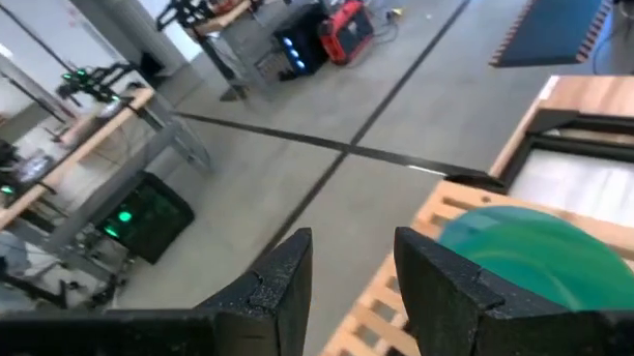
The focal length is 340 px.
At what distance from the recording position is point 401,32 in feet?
8.59

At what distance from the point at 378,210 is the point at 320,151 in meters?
0.66

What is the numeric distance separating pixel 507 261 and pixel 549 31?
2011 mm

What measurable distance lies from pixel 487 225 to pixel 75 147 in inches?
76.65

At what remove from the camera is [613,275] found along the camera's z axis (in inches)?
7.77

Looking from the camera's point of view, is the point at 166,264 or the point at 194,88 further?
the point at 194,88

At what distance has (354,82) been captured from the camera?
8.009 feet

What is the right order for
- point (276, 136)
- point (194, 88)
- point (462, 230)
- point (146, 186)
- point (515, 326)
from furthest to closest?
point (194, 88) → point (276, 136) → point (146, 186) → point (462, 230) → point (515, 326)

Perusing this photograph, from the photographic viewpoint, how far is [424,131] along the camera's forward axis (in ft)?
5.72

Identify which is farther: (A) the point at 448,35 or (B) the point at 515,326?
(A) the point at 448,35

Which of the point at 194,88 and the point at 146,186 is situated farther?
the point at 194,88

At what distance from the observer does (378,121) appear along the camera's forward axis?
2.00 meters

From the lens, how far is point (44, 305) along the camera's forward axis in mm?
2111

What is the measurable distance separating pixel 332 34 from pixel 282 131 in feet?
2.54

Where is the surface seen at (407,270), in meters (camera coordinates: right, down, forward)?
(0.025, 0.025, 0.091)

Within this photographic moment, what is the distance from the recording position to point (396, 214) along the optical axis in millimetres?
1477

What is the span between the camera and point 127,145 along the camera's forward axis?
236.2 cm

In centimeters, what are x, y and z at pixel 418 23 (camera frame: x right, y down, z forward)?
(78.1, -119.7, 259.1)

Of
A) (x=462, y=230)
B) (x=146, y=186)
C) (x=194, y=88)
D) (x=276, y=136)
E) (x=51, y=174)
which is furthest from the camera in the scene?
(x=194, y=88)

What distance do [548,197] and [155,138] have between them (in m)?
2.24

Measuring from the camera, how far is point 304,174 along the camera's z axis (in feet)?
6.51

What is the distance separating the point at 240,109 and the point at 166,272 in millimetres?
1682

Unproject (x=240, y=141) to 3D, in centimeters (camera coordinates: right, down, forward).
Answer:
(-60.8, -29.4, 270.3)
